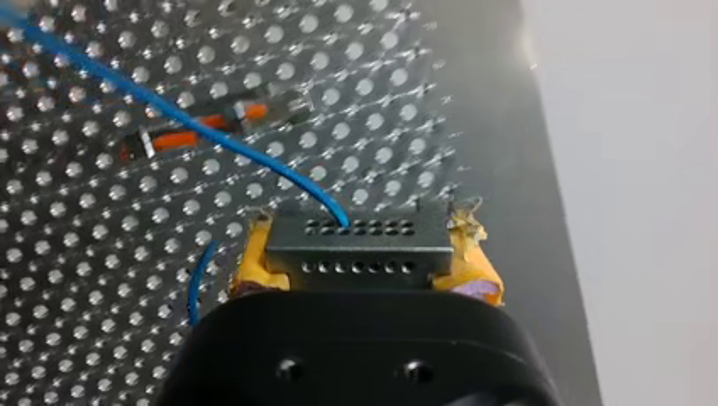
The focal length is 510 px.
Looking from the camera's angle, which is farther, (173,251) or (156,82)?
(173,251)

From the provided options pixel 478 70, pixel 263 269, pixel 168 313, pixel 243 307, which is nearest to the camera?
pixel 243 307

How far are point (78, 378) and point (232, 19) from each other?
255 mm

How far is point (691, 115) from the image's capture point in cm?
28.7

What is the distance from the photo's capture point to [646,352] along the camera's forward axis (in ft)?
1.066

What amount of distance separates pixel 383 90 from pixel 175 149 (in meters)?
0.126

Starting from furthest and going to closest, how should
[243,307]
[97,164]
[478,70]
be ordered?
[97,164] > [478,70] > [243,307]

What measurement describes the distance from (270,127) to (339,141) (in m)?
0.041

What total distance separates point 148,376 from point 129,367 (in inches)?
0.53

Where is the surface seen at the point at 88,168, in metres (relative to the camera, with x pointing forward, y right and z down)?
(0.303, -0.160, -0.024)

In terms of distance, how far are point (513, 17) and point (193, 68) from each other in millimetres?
177

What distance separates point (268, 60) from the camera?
283 millimetres

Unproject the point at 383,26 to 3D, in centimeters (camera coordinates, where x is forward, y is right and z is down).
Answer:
(27.5, 1.4, -9.9)

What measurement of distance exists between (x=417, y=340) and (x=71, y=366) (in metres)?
0.339

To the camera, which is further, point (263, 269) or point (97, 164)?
point (97, 164)

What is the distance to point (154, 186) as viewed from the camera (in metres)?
0.304

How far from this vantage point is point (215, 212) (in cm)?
30.6

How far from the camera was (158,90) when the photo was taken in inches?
11.37

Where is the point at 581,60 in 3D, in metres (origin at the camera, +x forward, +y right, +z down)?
(0.282, 0.124, -0.082)

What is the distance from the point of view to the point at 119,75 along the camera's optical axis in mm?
288

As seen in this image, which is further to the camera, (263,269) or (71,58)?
(71,58)

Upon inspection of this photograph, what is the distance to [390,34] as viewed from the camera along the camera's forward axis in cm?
27.6

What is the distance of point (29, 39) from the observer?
0.938 feet
